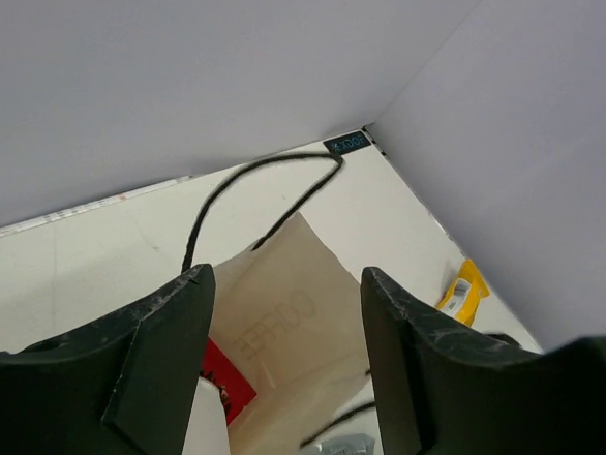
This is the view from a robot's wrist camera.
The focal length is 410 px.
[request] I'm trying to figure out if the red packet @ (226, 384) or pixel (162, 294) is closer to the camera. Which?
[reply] Pixel (162, 294)
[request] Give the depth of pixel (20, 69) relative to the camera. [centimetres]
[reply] 26.2 centimetres
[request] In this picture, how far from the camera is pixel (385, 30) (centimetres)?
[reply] 50.8 centimetres
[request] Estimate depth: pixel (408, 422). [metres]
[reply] 0.084 metres
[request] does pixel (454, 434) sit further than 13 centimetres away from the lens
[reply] No
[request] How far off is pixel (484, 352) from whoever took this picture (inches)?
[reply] 2.8 inches
